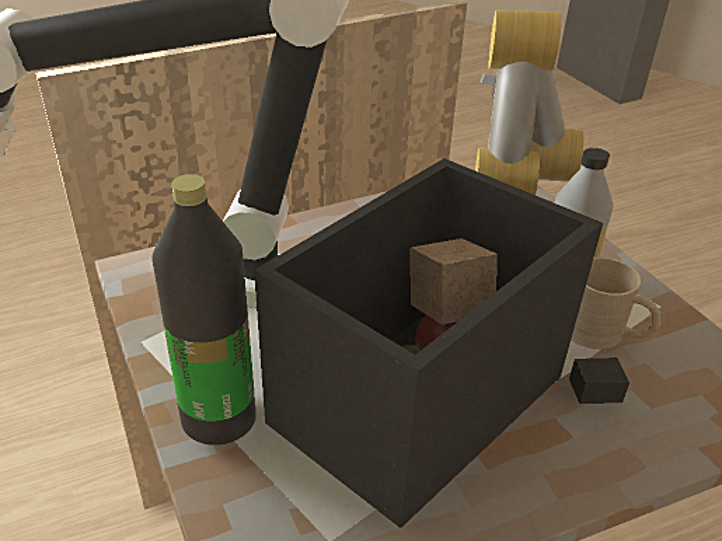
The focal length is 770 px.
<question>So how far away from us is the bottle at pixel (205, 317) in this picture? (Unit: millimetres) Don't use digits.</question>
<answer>seven hundred twenty-nine millimetres</answer>
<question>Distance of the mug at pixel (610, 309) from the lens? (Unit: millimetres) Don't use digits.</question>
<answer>nine hundred fifty-one millimetres</answer>
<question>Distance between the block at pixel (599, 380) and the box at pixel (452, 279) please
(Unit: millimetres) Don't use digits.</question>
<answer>two hundred fifteen millimetres</answer>
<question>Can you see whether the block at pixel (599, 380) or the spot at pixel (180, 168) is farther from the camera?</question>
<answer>the spot at pixel (180, 168)</answer>
